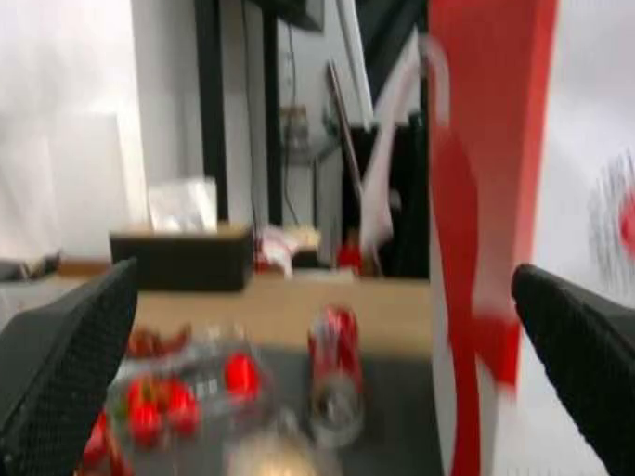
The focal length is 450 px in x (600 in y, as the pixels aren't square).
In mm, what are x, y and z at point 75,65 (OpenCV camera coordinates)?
(-447, -239, 803)

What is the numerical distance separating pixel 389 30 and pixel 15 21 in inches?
34.08

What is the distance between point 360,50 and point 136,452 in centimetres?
98.1

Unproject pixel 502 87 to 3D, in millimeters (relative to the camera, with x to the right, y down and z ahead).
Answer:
(83, -51, 211)

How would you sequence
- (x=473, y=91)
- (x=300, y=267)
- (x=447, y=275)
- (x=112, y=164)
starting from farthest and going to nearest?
(x=300, y=267) → (x=112, y=164) → (x=447, y=275) → (x=473, y=91)

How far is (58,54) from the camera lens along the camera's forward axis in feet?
2.637

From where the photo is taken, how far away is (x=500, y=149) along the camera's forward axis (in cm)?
21.4

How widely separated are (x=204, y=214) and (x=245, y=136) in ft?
1.622

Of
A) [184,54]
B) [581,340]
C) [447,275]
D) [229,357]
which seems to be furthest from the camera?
[184,54]

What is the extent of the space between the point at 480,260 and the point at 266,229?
47.20 inches

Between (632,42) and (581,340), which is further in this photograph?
(632,42)

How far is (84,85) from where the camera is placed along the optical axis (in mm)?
807

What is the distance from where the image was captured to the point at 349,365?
1.379 feet

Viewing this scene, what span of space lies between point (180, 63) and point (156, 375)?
594mm

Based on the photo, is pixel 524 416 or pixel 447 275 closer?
pixel 524 416

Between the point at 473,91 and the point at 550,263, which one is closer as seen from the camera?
the point at 550,263

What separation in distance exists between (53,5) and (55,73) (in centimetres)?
9.1

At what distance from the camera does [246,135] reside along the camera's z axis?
1216mm

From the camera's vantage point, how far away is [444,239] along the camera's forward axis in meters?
0.299

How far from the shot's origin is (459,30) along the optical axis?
0.251m

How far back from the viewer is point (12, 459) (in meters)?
0.063

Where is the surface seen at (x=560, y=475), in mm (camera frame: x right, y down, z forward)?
(112, 83, 214)

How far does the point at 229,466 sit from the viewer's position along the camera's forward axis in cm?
30.9
